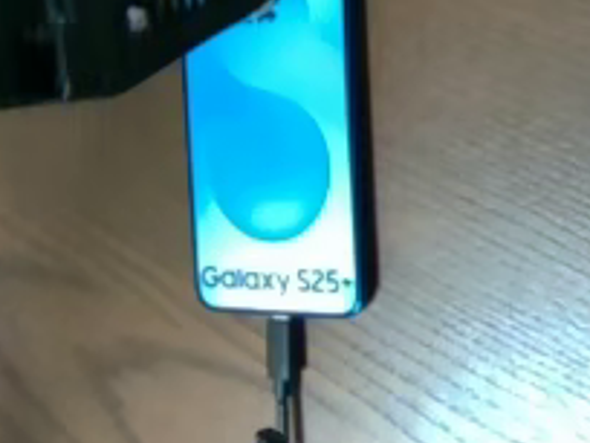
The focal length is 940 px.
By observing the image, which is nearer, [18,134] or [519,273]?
[519,273]

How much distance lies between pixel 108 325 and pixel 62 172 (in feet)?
0.222

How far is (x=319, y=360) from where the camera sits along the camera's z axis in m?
0.369

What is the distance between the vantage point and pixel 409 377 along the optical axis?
0.349m

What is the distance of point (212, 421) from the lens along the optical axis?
40.2cm

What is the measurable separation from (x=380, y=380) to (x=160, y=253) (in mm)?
109

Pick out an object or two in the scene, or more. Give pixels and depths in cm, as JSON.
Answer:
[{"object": "phone", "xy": [284, 120], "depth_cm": 35.5}]

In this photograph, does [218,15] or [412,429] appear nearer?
[218,15]

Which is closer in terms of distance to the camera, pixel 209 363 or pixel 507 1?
pixel 507 1

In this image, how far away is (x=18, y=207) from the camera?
0.447 meters

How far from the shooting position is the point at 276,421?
1.252 feet

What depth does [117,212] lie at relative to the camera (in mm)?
416

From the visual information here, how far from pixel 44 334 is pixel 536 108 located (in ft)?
0.810

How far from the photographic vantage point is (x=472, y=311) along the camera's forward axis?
0.331 meters

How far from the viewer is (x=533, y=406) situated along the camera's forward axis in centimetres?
32.3

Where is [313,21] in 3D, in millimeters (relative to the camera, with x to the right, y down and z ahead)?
(8, -72, 342)

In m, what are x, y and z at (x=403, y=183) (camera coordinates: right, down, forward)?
(0.040, -0.014, 0.340)

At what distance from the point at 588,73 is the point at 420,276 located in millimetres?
96
